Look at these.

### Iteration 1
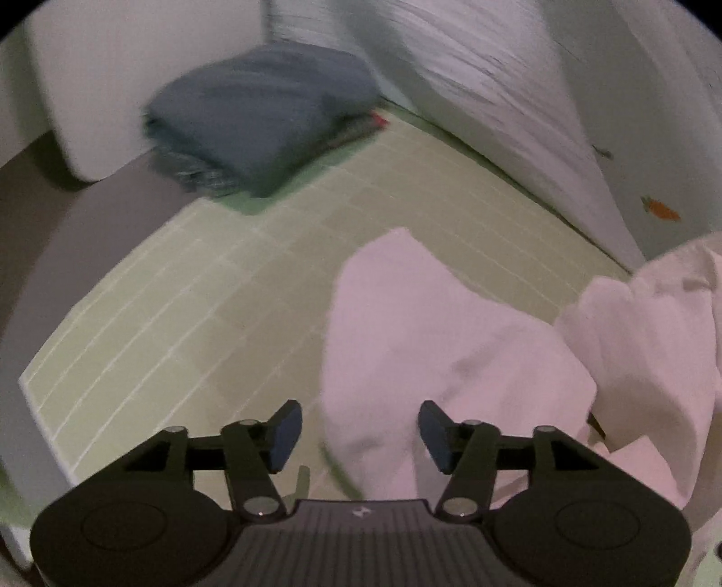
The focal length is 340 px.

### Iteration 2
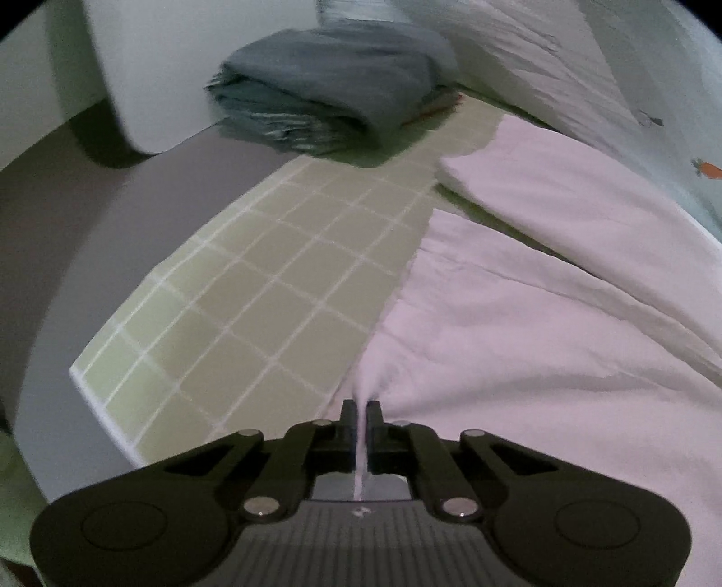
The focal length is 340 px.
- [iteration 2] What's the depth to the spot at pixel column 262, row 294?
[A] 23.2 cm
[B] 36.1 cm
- [A] 23.2 cm
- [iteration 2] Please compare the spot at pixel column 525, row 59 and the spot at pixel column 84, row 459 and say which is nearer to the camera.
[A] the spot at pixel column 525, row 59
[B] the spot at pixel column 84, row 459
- [B] the spot at pixel column 84, row 459
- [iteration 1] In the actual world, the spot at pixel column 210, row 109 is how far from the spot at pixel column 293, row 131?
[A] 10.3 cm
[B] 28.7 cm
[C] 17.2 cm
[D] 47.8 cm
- [A] 10.3 cm
